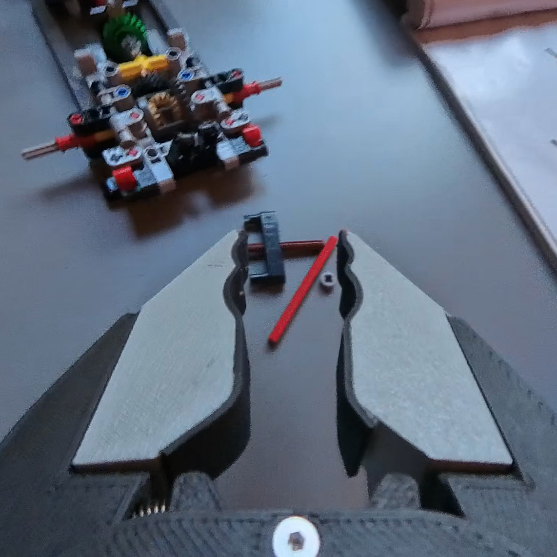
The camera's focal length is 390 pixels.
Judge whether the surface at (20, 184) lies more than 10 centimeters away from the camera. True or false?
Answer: True.
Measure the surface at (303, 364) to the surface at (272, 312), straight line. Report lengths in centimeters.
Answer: 2.7 centimeters.
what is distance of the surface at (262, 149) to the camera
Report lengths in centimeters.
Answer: 19.6 centimeters.
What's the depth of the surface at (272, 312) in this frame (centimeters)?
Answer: 18.4 centimeters.
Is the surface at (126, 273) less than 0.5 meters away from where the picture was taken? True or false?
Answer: True.
